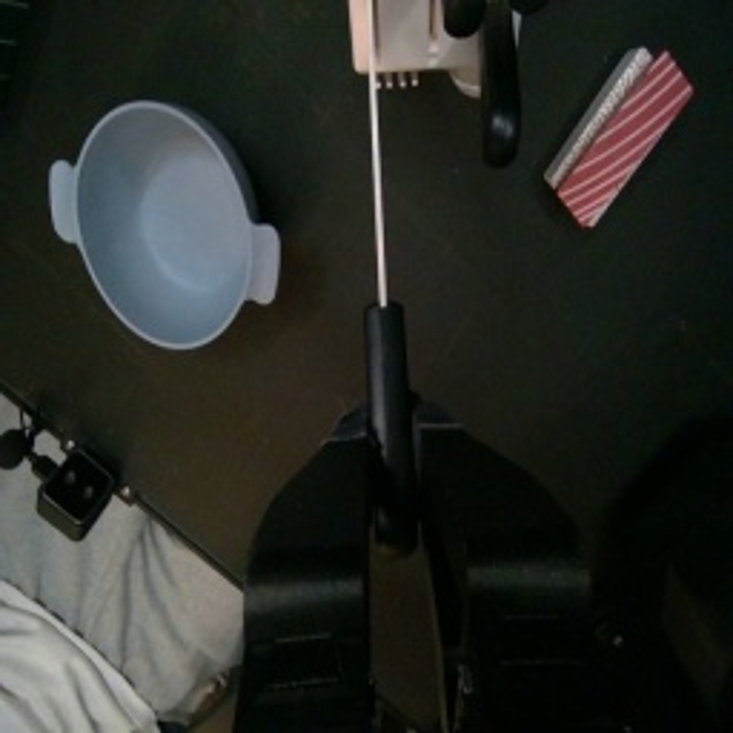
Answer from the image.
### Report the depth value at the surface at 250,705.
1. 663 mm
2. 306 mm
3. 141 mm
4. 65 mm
4

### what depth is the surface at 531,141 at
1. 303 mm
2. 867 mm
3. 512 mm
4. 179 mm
1

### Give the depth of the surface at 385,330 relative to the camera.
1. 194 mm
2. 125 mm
2

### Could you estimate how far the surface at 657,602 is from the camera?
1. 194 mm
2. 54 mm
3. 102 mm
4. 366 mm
4

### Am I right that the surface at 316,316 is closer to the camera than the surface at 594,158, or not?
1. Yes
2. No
2

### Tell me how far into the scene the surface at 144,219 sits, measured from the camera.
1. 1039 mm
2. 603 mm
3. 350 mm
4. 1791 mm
3

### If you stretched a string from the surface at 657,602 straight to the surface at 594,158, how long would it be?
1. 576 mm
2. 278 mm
2

